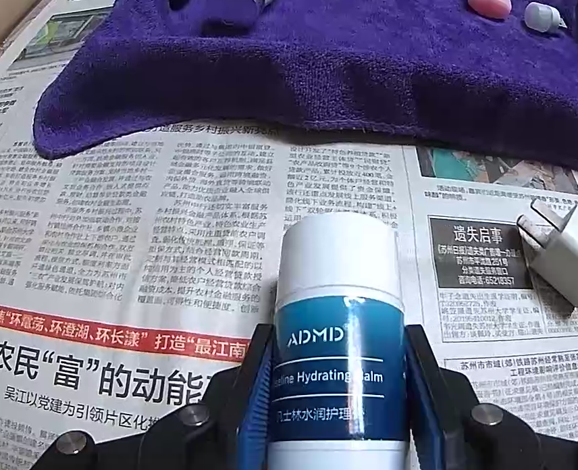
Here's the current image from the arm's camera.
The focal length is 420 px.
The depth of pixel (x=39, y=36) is 0.233 m.
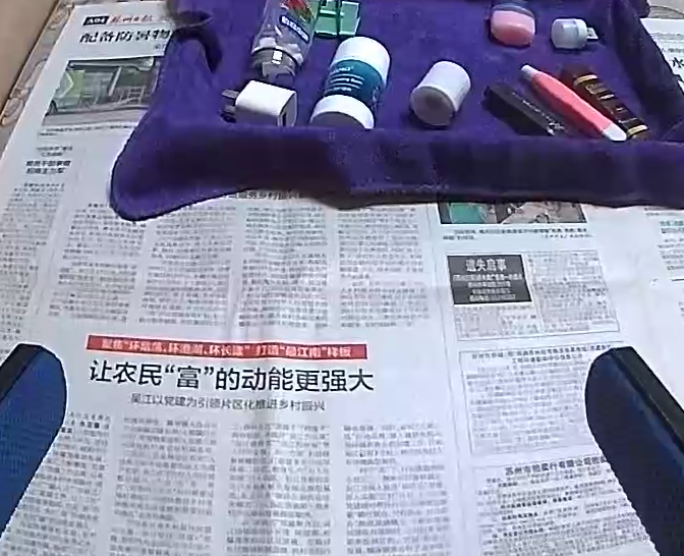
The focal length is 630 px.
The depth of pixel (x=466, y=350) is 0.298 m.
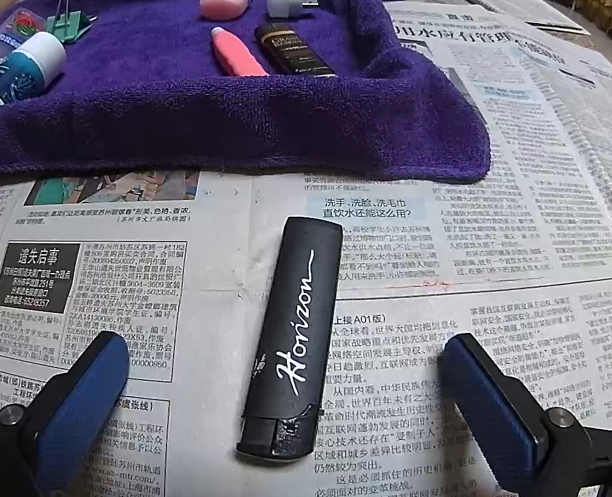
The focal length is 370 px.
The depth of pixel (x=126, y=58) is 0.197 m.
